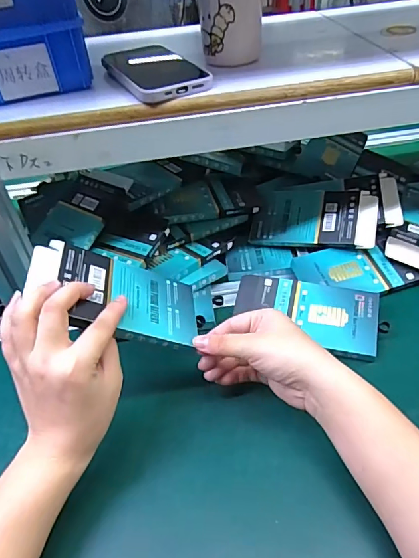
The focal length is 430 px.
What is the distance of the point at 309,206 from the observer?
21.99 inches

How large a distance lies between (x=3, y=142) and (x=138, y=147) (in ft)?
0.404

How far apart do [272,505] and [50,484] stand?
175mm

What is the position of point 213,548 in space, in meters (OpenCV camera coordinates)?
(0.003, 0.210, 0.339)

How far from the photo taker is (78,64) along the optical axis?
424 mm

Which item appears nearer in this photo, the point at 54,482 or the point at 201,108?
the point at 54,482

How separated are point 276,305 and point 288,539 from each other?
228mm

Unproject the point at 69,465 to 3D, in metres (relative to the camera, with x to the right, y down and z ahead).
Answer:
(-0.104, 0.139, 0.324)

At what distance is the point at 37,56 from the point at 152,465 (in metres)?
0.394

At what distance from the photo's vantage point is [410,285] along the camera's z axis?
1.682 feet

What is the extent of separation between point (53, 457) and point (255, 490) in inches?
6.56

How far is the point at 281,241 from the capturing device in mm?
558

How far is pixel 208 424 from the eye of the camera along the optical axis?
0.412m

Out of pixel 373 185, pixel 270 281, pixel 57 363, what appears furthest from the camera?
pixel 373 185

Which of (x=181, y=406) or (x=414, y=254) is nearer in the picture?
(x=181, y=406)

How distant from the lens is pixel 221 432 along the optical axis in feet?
1.330

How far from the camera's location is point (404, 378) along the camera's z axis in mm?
431

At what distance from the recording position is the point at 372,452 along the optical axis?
1.036 ft

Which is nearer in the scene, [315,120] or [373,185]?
[315,120]

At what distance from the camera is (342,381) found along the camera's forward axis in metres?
0.338

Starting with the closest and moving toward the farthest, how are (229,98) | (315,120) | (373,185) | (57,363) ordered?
(57,363)
(229,98)
(315,120)
(373,185)

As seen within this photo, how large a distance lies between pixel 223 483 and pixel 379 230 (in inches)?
13.73

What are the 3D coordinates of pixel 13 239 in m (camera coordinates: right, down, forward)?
(-0.196, -0.040, 0.435)
